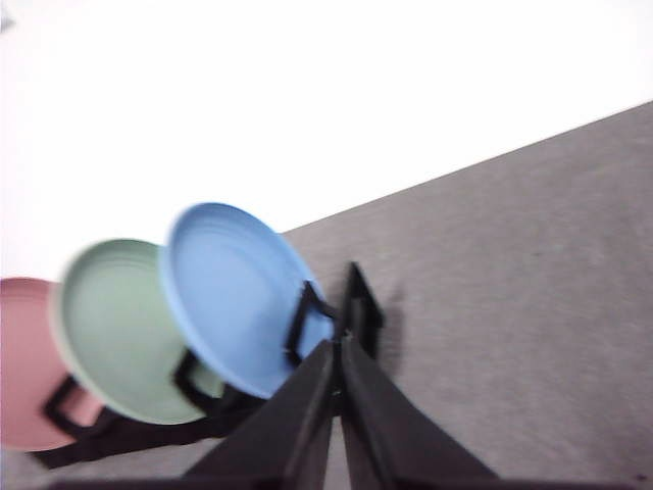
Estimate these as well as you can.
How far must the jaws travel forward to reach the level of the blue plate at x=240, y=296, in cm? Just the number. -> 28.4
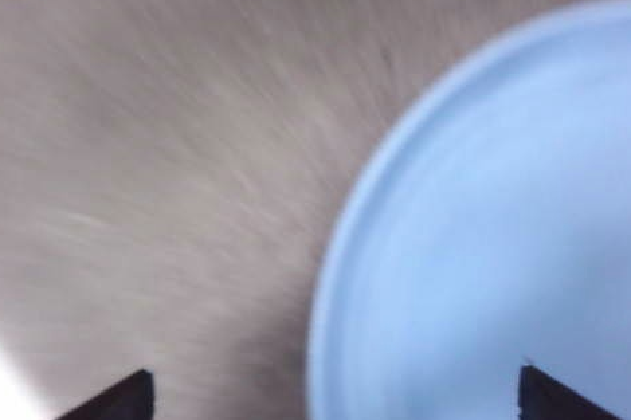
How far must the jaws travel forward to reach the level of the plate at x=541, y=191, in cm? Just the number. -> 7.2
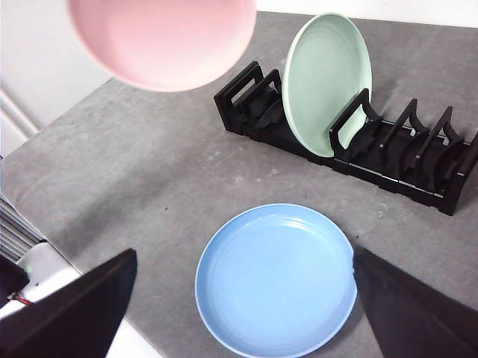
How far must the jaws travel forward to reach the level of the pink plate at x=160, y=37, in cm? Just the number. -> 30.1
